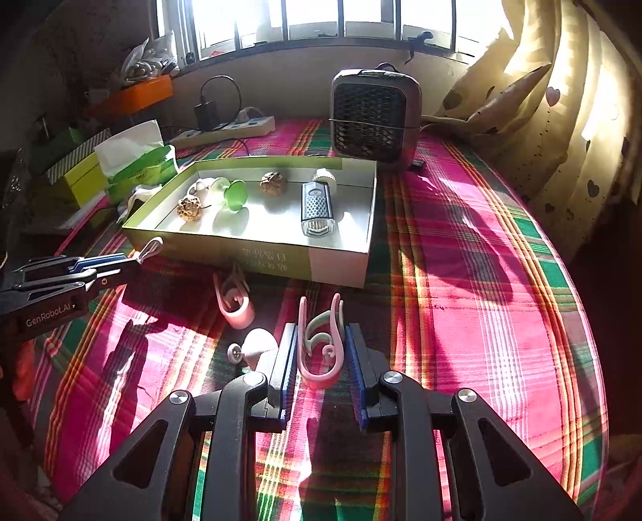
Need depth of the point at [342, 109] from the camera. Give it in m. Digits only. 0.258
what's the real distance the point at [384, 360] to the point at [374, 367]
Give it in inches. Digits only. 0.2
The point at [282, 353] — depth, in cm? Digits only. 9.3
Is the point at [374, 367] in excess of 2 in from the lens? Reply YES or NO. YES.
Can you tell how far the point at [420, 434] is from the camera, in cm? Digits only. 5.1
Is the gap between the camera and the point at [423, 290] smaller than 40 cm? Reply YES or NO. YES.
